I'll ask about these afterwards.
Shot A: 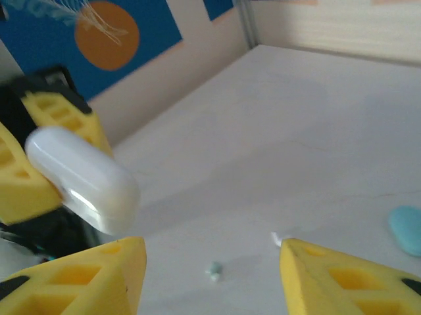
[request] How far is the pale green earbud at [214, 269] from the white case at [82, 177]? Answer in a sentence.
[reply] They're about 319 mm apart.
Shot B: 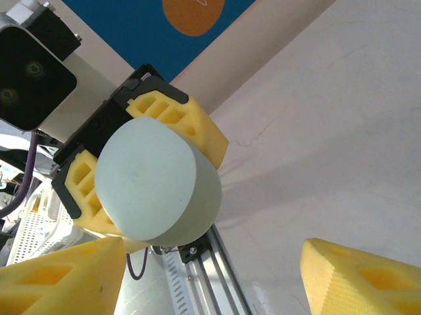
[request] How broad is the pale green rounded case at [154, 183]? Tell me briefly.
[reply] Roughly 55 mm.
